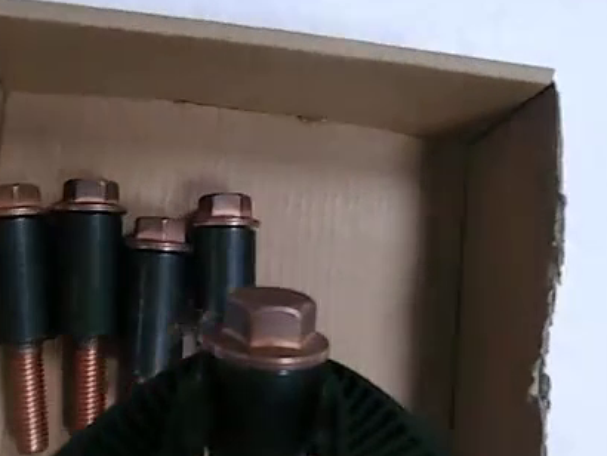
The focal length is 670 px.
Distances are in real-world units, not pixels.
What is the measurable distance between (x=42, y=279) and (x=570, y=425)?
16.4cm

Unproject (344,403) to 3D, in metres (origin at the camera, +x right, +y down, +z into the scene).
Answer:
(0.007, 0.030, 0.112)

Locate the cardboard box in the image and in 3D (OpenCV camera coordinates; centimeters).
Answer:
(246, 57), at (-1.3, -4.0, 15.9)

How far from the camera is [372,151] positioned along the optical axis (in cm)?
20.5

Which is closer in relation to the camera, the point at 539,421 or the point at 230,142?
the point at 539,421

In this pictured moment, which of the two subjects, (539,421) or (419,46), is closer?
(539,421)

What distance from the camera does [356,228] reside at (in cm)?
20.1

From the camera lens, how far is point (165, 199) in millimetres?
193

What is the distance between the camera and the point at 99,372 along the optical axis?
183mm

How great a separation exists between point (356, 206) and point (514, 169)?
0.05 metres

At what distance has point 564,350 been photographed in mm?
211

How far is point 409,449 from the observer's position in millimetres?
100

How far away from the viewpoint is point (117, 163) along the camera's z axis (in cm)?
19.1

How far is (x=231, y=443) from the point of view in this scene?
119 millimetres

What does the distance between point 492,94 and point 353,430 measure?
0.337 ft

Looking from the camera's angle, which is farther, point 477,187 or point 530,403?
point 477,187

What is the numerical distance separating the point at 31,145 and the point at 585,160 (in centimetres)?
17.0

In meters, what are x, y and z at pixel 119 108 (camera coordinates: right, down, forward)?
(-0.052, -0.034, 0.191)
